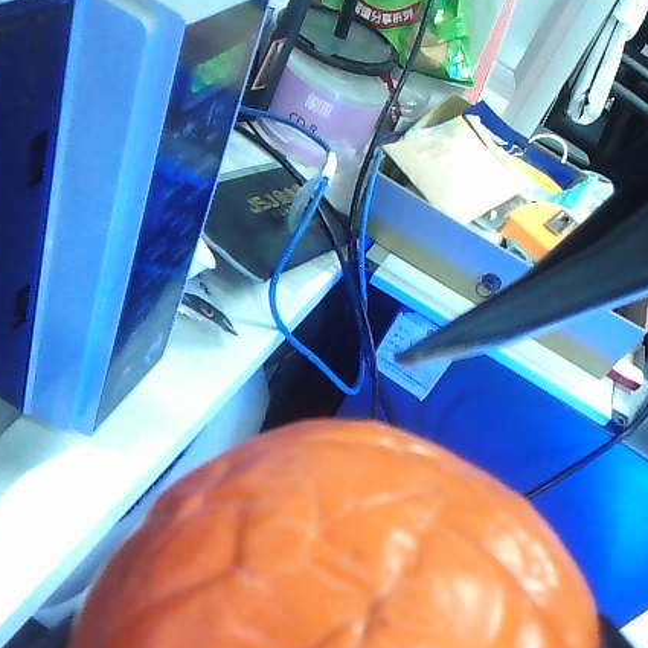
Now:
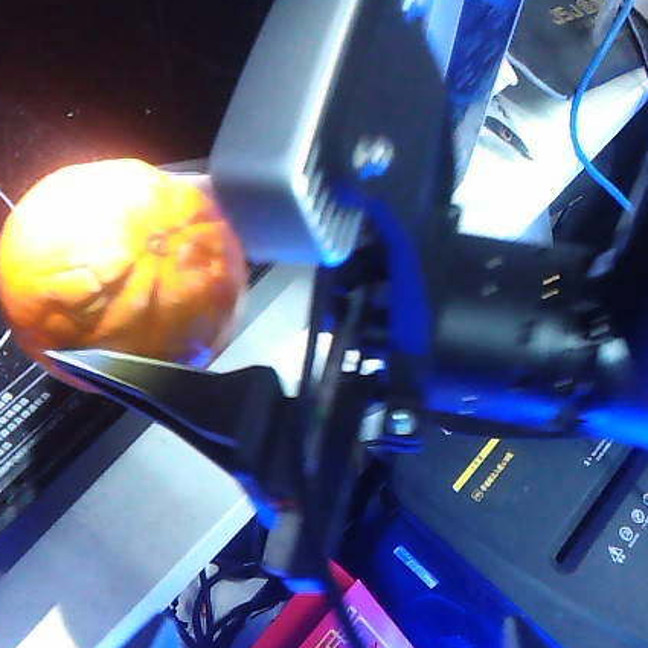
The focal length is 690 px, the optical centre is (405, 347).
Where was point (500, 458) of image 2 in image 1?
hidden
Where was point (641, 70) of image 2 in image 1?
[330, 254]
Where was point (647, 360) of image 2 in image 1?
hidden
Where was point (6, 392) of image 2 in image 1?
out of view
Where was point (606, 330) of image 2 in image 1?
hidden
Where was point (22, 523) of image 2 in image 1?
out of view
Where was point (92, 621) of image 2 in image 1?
out of view
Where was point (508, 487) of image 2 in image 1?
out of view
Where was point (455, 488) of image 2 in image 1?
out of view
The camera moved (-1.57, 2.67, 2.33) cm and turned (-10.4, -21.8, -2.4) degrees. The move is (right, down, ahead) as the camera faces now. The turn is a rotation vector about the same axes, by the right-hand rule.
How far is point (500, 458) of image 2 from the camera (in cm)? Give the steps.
In image 1: hidden, so can't triangulate
Depth ≈ 63.6 cm
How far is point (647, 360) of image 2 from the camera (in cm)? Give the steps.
In image 1: hidden, so can't triangulate
Depth ≈ 17.9 cm
